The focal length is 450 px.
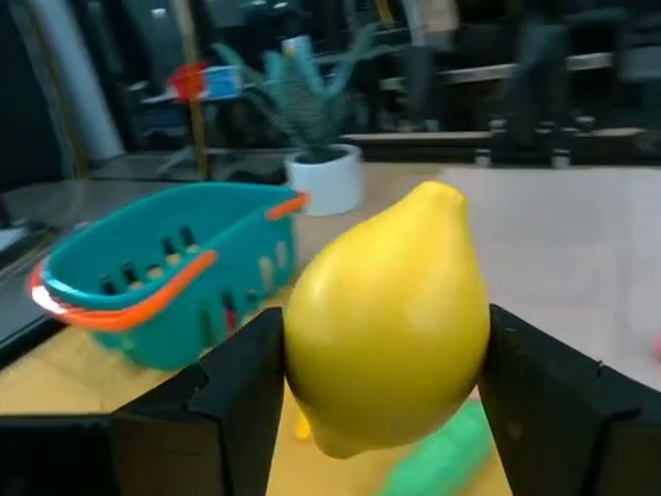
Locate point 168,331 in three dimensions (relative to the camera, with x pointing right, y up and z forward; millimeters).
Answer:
(-123, -64, 341)

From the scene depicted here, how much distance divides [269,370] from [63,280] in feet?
1.266

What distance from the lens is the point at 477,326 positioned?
0.088 meters

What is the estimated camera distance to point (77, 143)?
161.15 inches

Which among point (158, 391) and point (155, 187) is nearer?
point (158, 391)

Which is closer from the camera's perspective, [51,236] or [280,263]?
[280,263]

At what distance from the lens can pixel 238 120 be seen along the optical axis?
401.2 centimetres

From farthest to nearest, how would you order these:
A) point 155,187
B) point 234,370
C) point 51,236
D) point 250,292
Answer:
point 155,187 > point 51,236 > point 250,292 > point 234,370

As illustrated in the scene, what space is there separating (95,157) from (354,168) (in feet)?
14.235

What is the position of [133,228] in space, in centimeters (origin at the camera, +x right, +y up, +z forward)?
(-20.0, 2.0, 45.6)

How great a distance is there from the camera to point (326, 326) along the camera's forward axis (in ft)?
0.289

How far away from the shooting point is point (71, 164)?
13.339ft

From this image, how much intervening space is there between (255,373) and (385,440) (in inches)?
1.39

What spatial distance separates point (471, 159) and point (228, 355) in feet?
2.322

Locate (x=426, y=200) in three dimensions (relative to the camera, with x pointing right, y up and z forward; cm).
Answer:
(2.0, 1.0, 9.4)

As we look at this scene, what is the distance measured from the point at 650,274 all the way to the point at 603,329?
0.341 ft

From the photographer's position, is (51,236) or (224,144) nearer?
(51,236)

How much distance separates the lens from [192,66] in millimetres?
2294

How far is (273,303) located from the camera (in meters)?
0.437

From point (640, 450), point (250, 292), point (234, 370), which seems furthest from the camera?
point (250, 292)

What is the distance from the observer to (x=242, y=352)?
79 mm

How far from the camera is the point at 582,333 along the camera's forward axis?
0.350m

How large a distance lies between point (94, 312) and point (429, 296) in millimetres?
292
